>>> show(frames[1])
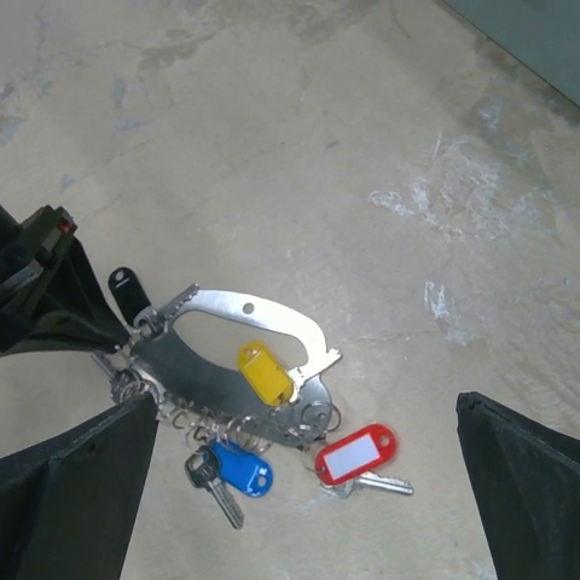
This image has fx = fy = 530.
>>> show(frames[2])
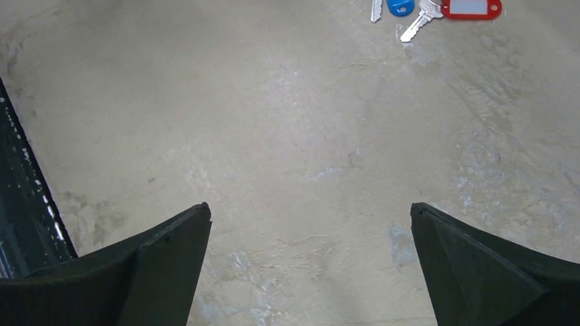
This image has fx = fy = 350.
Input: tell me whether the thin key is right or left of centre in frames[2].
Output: right
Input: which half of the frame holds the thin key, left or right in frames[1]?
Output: left
